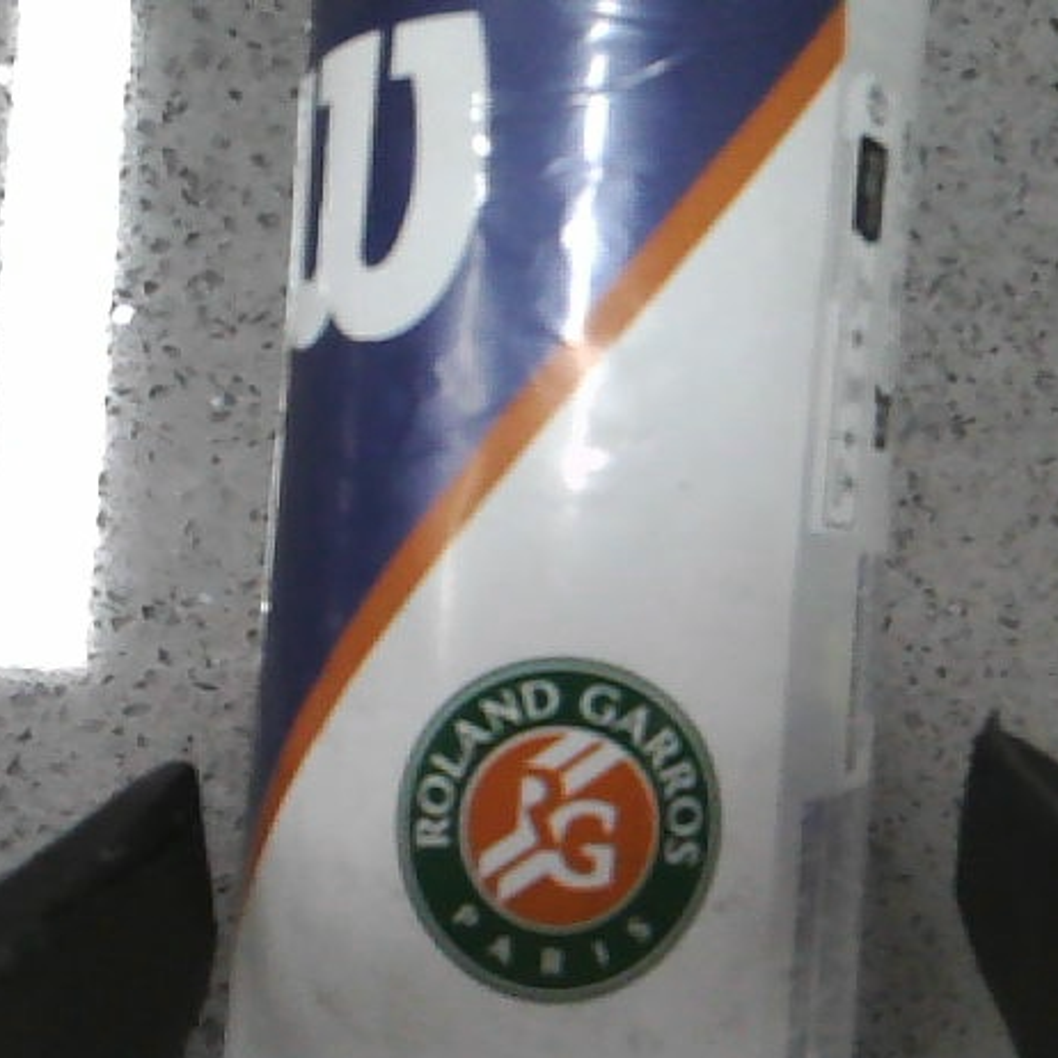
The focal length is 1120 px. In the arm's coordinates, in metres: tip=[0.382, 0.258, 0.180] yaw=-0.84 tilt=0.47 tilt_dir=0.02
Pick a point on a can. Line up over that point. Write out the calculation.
Can: at (555, 864)
Where the gripper would land: (594, 832)
Error right in the picture ≈ -0.009 m
Error up in the picture ≈ 0.002 m
Picture right, in the arm's axes = (cos(yaw), sin(yaw)) = (cos(-0.84), sin(-0.84)) = (0.667, -0.745)
Picture up, in the arm's axes = (-sin(yaw), cos(yaw)) = (0.745, 0.667)
Move = error right × picture right + error up × picture up = -0.009 × (0.667, -0.745) + 0.002 × (0.745, 0.667) = (-0.005, 0.008) m
Goal = tip + move = (0.382, 0.258) + (-0.005, 0.008) = (0.377, 0.266) m
Length of the move = √((-0.005)² + 0.008²) = 0.009 m
Lined up already (within 0.02 m)? 0.009 < 0.02, so yes
